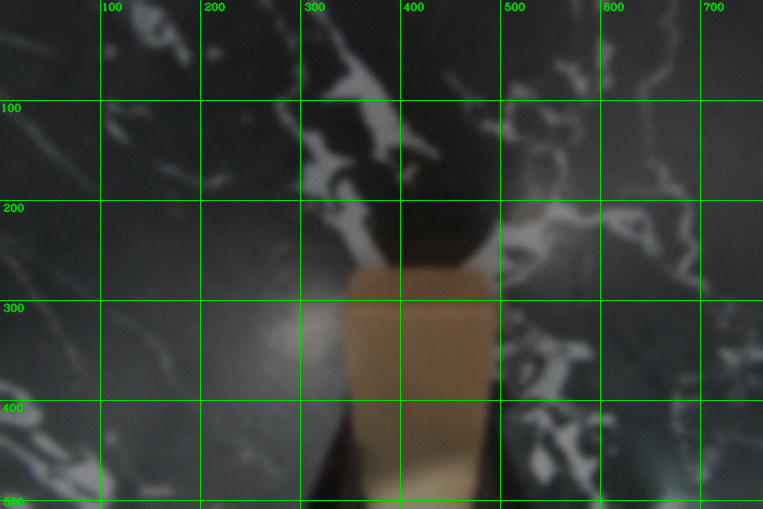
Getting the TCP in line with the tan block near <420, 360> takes 1 millimeter left and 39 millimeters up.
